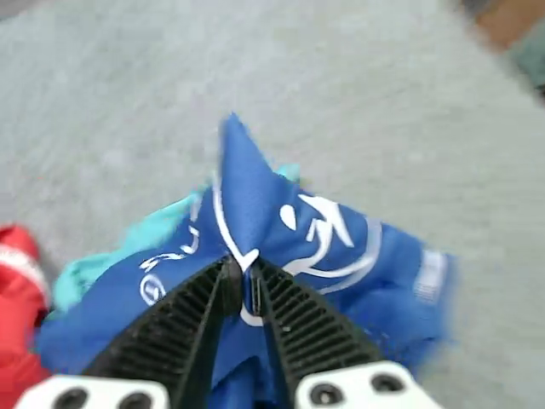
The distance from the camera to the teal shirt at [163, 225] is 24 centimeters.
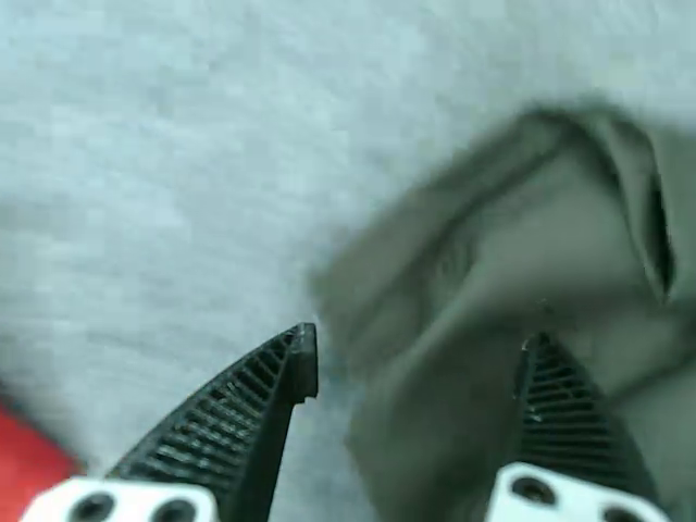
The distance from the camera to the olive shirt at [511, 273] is 15 centimeters.
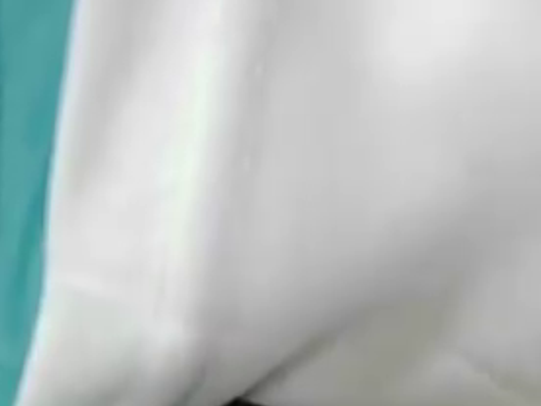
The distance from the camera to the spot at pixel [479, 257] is 11 centimeters.
